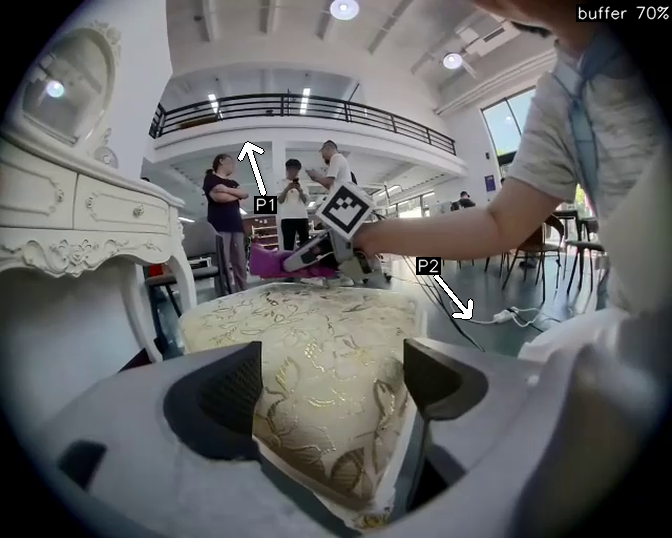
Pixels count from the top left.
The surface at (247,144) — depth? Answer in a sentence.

Looking through the camera, the surface at (247,144) is about 2.147 meters away.

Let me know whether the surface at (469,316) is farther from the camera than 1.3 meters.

no

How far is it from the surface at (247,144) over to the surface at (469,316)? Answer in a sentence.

The actual distance between the surface at (247,144) and the surface at (469,316) is close to 3.683 meters.

